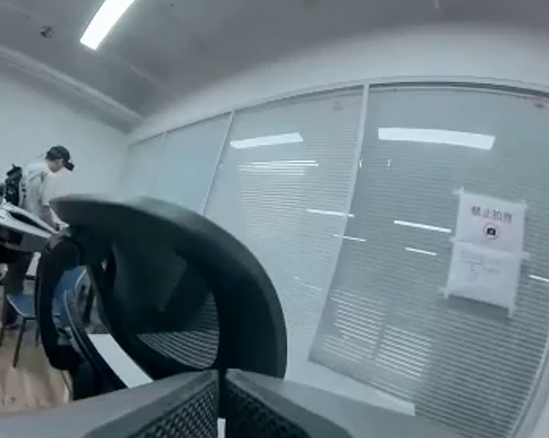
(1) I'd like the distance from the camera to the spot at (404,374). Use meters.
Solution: About 0.879 m.
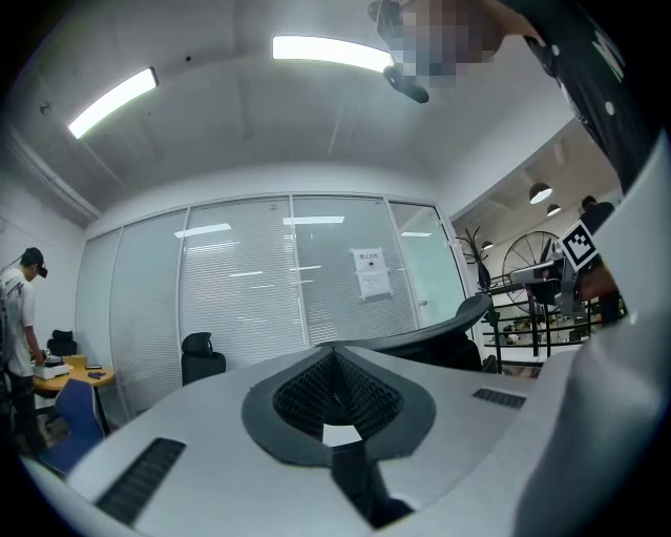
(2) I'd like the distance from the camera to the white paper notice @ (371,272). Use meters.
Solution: About 1.468 m.
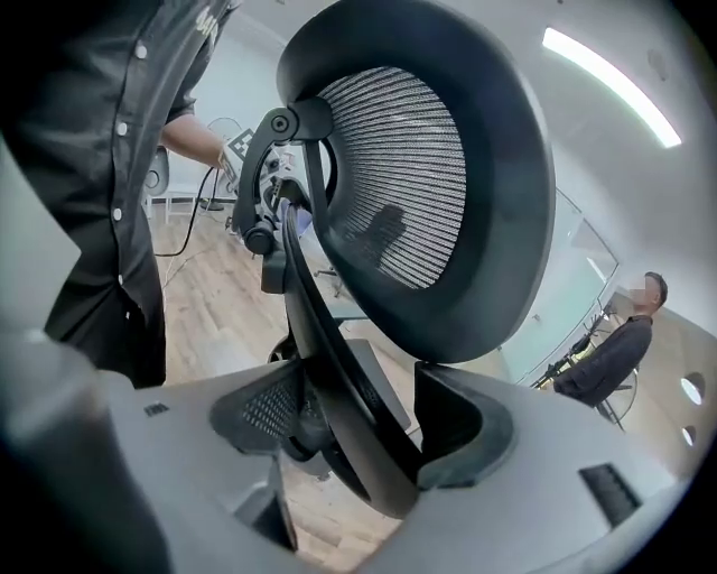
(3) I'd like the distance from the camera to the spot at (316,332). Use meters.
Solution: About 0.100 m.
